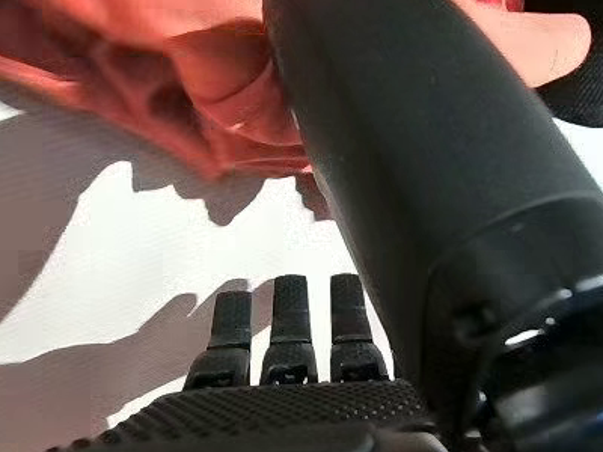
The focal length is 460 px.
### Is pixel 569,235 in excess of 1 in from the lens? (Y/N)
Y.

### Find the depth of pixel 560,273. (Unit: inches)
1.8 in.

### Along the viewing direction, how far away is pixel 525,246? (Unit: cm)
4.8 cm.

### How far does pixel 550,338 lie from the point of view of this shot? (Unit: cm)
5.3 cm.

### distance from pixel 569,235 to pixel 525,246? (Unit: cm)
0.5 cm.

